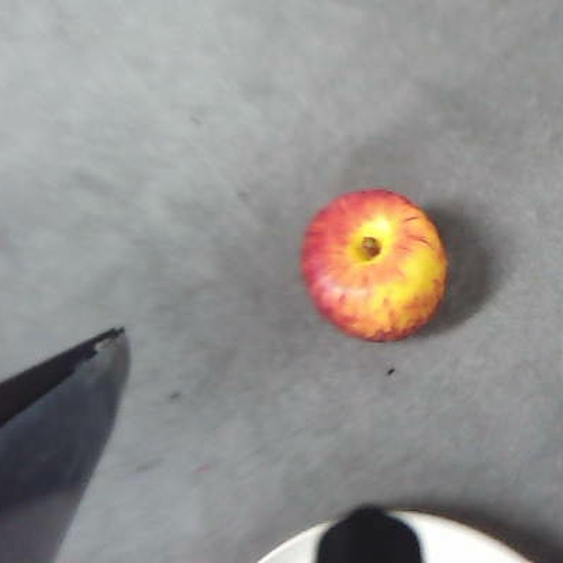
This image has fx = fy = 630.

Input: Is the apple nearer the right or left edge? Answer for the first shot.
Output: right
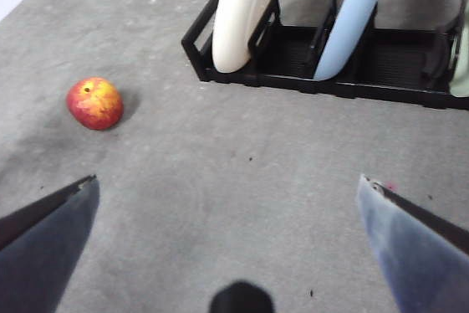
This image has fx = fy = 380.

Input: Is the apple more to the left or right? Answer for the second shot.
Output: left
